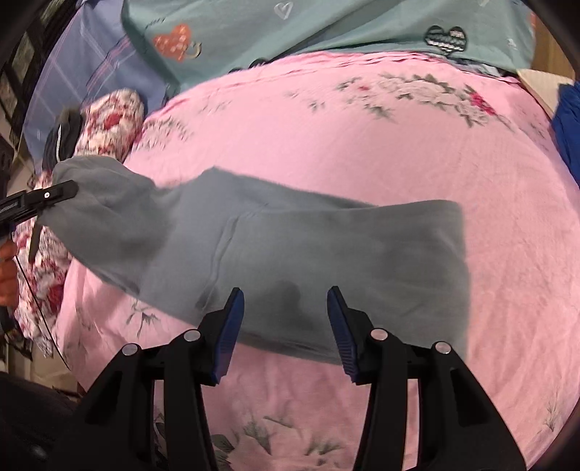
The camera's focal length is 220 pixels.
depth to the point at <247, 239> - 21 cm
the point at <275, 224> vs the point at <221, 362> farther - the point at <275, 224>
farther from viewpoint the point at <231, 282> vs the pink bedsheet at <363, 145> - the pink bedsheet at <363, 145>
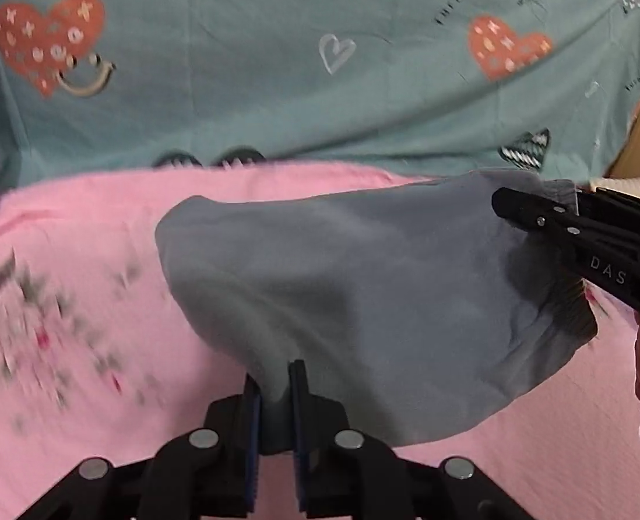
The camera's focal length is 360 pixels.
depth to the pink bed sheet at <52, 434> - 19 cm
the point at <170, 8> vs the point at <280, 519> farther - the point at <170, 8>
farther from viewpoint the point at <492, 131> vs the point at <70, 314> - the point at <492, 131>
